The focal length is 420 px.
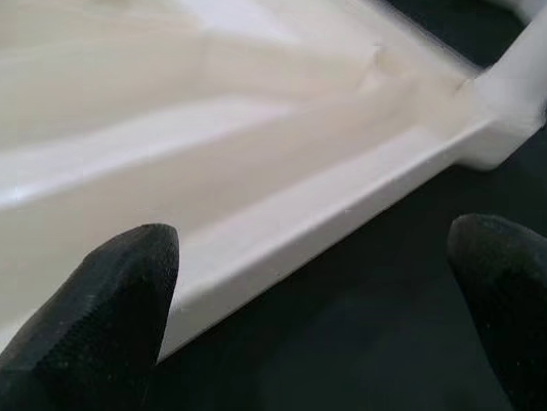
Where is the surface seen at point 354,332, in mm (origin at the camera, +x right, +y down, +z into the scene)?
(34, 52, 173)

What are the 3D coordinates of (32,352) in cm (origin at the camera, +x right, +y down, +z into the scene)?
(-3.3, 2.0, 5.7)

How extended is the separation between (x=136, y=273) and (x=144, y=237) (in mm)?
12

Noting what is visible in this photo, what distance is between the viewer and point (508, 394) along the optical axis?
0.256 ft

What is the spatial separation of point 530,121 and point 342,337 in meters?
0.199

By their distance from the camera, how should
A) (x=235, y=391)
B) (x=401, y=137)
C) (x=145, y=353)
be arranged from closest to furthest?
1. (x=145, y=353)
2. (x=235, y=391)
3. (x=401, y=137)

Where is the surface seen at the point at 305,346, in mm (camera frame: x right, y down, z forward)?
(13, 56, 166)

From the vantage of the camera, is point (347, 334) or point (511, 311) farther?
point (347, 334)

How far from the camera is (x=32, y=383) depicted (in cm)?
5.5

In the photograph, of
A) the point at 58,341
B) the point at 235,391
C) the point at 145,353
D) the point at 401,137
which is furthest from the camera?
the point at 401,137

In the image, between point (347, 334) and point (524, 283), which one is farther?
point (347, 334)

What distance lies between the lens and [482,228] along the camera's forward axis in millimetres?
88

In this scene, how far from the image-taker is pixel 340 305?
0.179m

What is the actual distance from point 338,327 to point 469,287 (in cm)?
9.0

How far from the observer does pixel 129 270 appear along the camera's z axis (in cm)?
7.4

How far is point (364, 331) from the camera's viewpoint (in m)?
0.173

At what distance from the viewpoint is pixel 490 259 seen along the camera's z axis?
0.082 meters

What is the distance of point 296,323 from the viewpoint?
0.171 m

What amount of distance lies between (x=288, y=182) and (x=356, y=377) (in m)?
0.094

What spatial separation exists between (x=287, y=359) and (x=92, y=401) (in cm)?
10.7

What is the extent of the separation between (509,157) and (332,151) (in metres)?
0.163

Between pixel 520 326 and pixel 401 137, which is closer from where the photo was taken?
pixel 520 326

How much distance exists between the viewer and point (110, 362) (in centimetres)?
6.7
